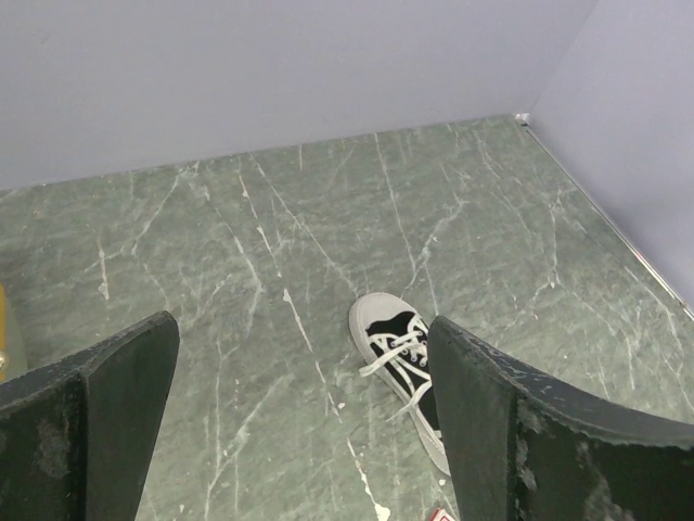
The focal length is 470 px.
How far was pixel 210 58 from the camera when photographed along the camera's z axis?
63.1cm

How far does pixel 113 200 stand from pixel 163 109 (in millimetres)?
153

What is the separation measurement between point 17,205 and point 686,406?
3.205 ft

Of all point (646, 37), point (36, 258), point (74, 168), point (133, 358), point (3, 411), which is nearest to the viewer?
point (3, 411)

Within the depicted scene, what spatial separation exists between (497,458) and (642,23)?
0.938m

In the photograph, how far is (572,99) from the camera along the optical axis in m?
0.936

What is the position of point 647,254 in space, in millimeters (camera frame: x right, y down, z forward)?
(542, -11, 871)

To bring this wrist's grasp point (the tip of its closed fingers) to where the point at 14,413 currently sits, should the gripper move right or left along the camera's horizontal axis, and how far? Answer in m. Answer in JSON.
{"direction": "left", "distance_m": 0.036}

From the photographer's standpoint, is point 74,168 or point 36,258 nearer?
point 36,258

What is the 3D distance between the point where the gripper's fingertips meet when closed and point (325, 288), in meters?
0.510

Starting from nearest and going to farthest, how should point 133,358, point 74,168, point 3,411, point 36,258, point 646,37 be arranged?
1. point 3,411
2. point 133,358
3. point 36,258
4. point 74,168
5. point 646,37

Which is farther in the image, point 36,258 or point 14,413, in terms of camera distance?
point 36,258

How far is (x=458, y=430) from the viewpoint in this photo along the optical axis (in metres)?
0.116

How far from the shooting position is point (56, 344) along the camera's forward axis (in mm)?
534

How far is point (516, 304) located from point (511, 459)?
66.4 centimetres

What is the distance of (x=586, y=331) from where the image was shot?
705mm

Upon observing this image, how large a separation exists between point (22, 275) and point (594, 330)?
80.0cm

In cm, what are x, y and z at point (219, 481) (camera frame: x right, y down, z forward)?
(-13.6, 23.6, 48.9)

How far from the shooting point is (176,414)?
1.703 ft

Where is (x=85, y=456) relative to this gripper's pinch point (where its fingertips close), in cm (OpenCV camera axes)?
(-3.6, 2.0, -6.1)

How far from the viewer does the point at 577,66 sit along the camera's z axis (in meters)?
0.911

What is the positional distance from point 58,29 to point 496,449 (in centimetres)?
64.4

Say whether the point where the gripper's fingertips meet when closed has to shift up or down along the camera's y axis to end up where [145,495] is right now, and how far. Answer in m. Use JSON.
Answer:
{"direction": "down", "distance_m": 0.224}

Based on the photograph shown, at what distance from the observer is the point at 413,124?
906 millimetres

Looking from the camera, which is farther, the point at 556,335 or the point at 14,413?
the point at 556,335

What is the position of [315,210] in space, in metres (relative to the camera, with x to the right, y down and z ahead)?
(-0.052, -0.079, 0.739)

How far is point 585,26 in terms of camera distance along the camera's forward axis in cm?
87.8
